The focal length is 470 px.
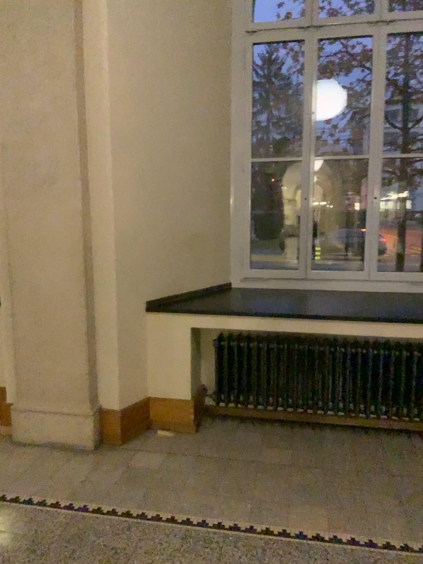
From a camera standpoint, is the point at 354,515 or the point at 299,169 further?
the point at 299,169

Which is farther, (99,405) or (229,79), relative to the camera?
(229,79)

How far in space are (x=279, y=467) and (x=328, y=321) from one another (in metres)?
0.97

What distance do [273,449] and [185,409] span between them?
69 cm

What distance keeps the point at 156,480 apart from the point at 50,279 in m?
1.42

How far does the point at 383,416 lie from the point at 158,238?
202 cm

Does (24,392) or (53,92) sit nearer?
(53,92)

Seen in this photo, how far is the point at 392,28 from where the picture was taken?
12.0ft

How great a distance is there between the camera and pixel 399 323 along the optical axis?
121 inches

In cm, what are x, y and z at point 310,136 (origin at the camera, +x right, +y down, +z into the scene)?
(85, -118, 399)

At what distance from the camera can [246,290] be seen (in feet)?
13.6

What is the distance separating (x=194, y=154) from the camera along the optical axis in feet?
12.2

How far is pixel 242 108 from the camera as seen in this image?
4.02 metres

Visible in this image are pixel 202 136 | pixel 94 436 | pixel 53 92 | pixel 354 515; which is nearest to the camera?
pixel 354 515

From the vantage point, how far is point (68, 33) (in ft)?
9.45

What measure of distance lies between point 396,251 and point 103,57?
2.75 metres

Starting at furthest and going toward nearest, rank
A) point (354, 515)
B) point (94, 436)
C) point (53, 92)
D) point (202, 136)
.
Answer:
1. point (202, 136)
2. point (94, 436)
3. point (53, 92)
4. point (354, 515)

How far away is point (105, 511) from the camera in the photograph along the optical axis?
2.45 meters

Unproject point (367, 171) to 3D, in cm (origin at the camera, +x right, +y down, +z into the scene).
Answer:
(130, -86, 389)

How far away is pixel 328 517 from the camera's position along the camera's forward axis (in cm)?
240

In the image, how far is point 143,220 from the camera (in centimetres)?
333

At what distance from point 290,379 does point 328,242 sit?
4.21 feet

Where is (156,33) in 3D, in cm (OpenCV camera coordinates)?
(-38, -172, 333)
